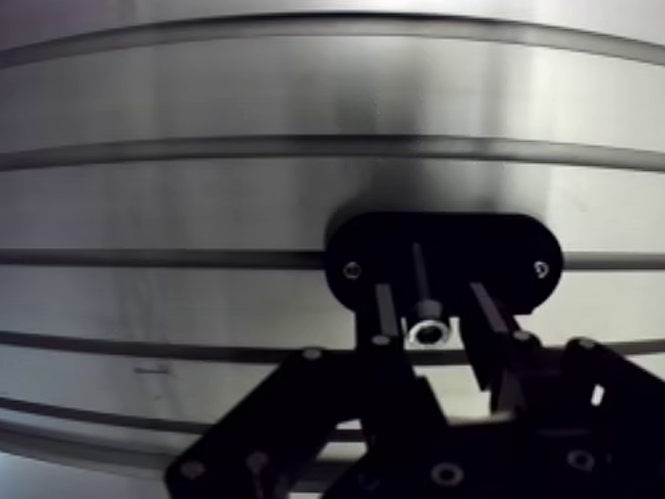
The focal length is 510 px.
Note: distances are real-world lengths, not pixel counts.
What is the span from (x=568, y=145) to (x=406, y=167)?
7.5 cm

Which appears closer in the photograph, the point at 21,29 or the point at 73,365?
the point at 21,29

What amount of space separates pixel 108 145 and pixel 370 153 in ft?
0.383

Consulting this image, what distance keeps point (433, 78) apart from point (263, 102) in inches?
2.69

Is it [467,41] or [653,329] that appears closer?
[467,41]

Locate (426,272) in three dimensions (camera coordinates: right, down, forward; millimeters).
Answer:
(36, 9, 193)

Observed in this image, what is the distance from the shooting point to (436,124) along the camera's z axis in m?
0.198

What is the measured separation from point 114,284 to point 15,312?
7.2cm

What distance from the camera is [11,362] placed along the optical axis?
0.251 metres

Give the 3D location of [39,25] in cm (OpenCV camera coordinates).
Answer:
(-13.2, -10.0, 18.5)

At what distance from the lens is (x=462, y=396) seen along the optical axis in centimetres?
24.6

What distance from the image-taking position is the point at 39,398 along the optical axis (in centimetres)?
25.9

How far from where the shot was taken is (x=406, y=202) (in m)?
0.211

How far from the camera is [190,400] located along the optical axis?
9.94 inches

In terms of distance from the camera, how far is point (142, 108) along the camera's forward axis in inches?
7.83

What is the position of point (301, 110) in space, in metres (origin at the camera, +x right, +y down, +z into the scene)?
(-0.012, -0.055, 0.198)

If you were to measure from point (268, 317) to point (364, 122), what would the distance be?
0.098m

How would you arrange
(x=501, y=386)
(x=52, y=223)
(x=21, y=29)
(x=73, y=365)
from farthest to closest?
1. (x=73, y=365)
2. (x=52, y=223)
3. (x=21, y=29)
4. (x=501, y=386)

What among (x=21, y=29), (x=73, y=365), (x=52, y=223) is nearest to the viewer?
(x=21, y=29)

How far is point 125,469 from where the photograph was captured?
26.6 centimetres

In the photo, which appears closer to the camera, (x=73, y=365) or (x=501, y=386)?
(x=501, y=386)

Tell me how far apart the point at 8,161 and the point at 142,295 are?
9.8 cm

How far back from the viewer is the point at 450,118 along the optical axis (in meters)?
0.197
